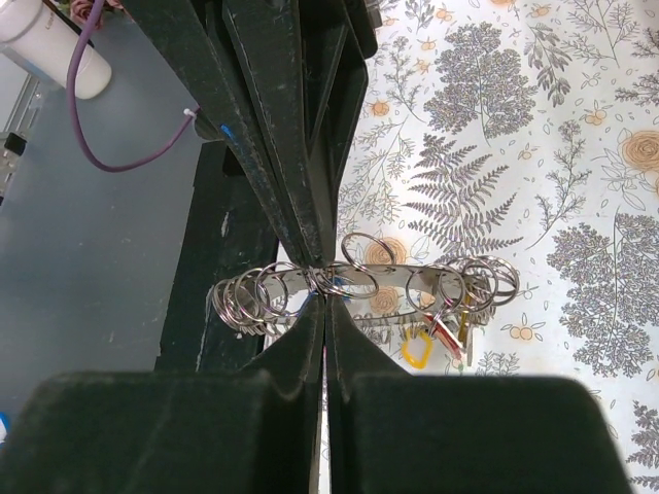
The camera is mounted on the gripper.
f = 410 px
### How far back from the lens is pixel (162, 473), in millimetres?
29 millimetres

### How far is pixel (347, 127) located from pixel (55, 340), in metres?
0.508 metres

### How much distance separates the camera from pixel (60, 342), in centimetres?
48.4 centimetres

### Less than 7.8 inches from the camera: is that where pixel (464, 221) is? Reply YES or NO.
NO

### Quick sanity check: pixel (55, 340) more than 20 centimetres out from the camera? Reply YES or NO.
YES

